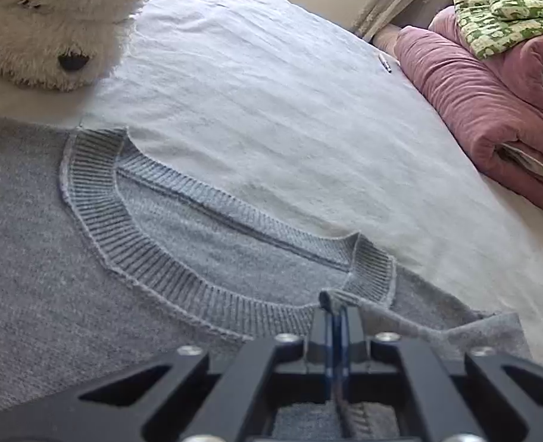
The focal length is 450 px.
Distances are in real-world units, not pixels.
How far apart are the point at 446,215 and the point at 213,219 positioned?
0.857 feet

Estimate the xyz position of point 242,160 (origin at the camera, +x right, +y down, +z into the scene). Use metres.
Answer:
(-0.019, -0.039, 0.287)

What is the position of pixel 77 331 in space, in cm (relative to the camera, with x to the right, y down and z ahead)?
(-6.6, 3.6, 13.6)

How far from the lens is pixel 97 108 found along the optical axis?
25.4 centimetres

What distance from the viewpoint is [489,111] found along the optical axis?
63.5cm

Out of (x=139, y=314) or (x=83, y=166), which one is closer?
(x=139, y=314)

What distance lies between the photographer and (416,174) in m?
0.452

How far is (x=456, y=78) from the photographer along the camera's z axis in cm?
73.9

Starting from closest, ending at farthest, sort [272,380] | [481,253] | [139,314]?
1. [272,380]
2. [139,314]
3. [481,253]

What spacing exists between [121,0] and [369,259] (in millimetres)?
216

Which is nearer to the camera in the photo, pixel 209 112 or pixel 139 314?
pixel 139 314

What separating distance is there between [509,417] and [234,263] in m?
0.150

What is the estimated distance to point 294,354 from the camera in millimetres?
99

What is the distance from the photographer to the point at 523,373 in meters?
0.078

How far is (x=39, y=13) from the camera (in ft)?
0.719

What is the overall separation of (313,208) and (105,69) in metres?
0.164

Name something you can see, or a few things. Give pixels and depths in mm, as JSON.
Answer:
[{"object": "white bed sheet", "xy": [278, 102], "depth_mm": 407}]

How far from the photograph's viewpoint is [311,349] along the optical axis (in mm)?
101
